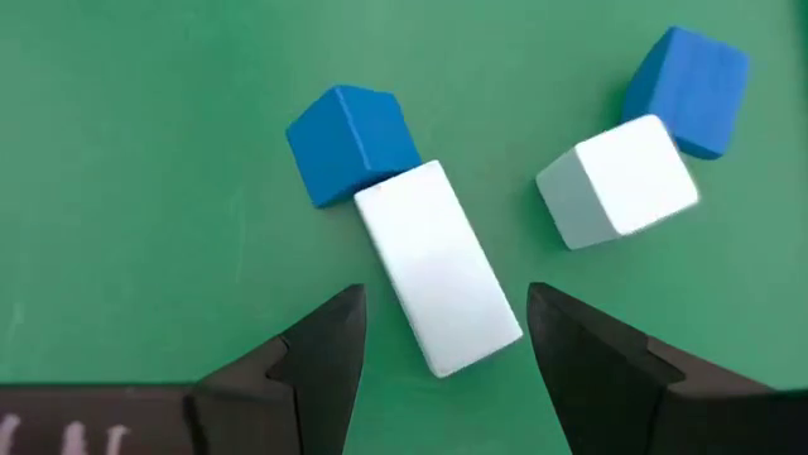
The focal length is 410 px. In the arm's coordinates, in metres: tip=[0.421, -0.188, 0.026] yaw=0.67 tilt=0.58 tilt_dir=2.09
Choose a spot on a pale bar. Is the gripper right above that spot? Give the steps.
Pale bar: at (439, 281)
Where the gripper would land: (439, 301)
Error right in the picture ≈ 0.000 m
Error up in the picture ≈ 0.006 m
Picture right, in the arm's axes = (cos(yaw), sin(yaw)) = (cos(0.67), sin(0.67)) = (0.784, 0.621)
Picture up, in the arm's axes = (-sin(yaw), cos(yaw)) = (-0.621, 0.784)
Move = error right · picture right + error up · picture up = 0.000 · (0.784, 0.621) + 0.006 · (-0.621, 0.784) = (-0.004, 0.005) m
Target = tip + move = (0.421, -0.188) + (-0.004, 0.005) = (0.417, -0.183) m
Length of the move = √((-0.004)² + 0.005²) = 0.006 m
Lined up (within 0.02 m)? 0.006 < 0.02, so yes
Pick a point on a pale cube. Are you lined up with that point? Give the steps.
Pale cube: at (620, 180)
Where the gripper would land: (439, 301)
Error right in the picture ≈ 0.049 m
Error up in the picture ≈ 0.033 m
Picture right, in the arm's axes = (cos(yaw), sin(yaw)) = (cos(0.67), sin(0.67)) = (0.784, 0.621)
Picture up, in the arm's axes = (-sin(yaw), cos(yaw)) = (-0.621, 0.784)
Move = error right · picture right + error up · picture up = 0.049 · (0.784, 0.621) + 0.033 · (-0.621, 0.784) = (0.018, 0.056) m
Target = tip + move = (0.421, -0.188) + (0.018, 0.056) = (0.439, -0.132) m
Length of the move = √(0.018² + 0.056²) = 0.059 m
Lined up (within 0.02 m)? 0.059 ≥ 0.02, so no
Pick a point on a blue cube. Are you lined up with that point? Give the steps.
Blue cube: at (351, 143)
Where the gripper would land: (439, 301)
Error right in the picture ≈ -0.026 m
Error up in the picture ≈ 0.046 m
Picture right, in the arm's axes = (cos(yaw), sin(yaw)) = (cos(0.67), sin(0.67)) = (0.784, 0.621)
Picture up, in the arm's axes = (-sin(yaw), cos(yaw)) = (-0.621, 0.784)
Move = error right · picture right + error up · picture up = -0.026 · (0.784, 0.621) + 0.046 · (-0.621, 0.784) = (-0.049, 0.020) m
Target = tip + move = (0.421, -0.188) + (-0.049, 0.020) = (0.372, -0.168) m
Length of the move = √((-0.049)² + 0.020²) = 0.053 m
Lined up (within 0.02 m)? 0.053 ≥ 0.02, so no
